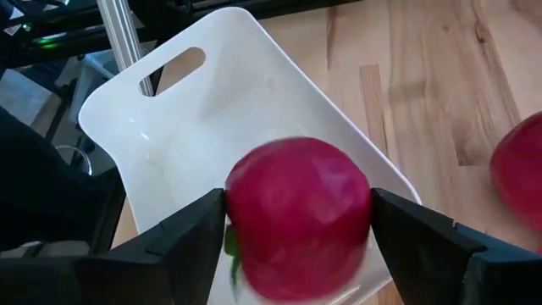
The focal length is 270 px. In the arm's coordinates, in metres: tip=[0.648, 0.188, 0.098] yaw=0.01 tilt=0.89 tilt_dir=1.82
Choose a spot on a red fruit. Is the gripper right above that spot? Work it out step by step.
Red fruit: pixel (295, 216)
Spot straight below the gripper: (302, 199)
Error right in the image ≈ 0.002 m
Error up in the image ≈ -0.012 m
Image right, in the arm's axes = (cos(yaw), sin(yaw)) = (cos(0.01), sin(0.01)) = (1.000, 0.010)
Image up, in the arm's axes = (-sin(yaw), cos(yaw)) = (-0.010, 1.000)
Move = error right × image right + error up × image up = 0.002 × (1.000, 0.010) + (-0.012) × (-0.010, 1.000) = (0.002, -0.012) m
Goal = tip + move = (0.648, 0.188) + (0.002, -0.012) = (0.650, 0.176) m
Distance to move = √(0.002² + (-0.012)²) = 0.012 m
Lined up (within 0.02 m)? 0.012 < 0.02, so yes
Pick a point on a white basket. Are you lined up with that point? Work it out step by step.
White basket: pixel (212, 110)
Spot straight below the gripper: (302, 199)
Error right in the image ≈ -0.090 m
Error up in the image ≈ 0.112 m
Image right, in the arm's axes = (cos(yaw), sin(yaw)) = (cos(0.01), sin(0.01)) = (1.000, 0.010)
Image up, in the arm's axes = (-sin(yaw), cos(yaw)) = (-0.010, 1.000)
Move = error right × image right + error up × image up = -0.090 × (1.000, 0.010) + 0.112 × (-0.010, 1.000) = (-0.091, 0.111) m
Goal = tip + move = (0.648, 0.188) + (-0.091, 0.111) = (0.557, 0.299) m
Distance to move = √((-0.091)² + 0.111²) = 0.144 m
Lined up (within 0.02 m)? 0.144 ≥ 0.02, so no
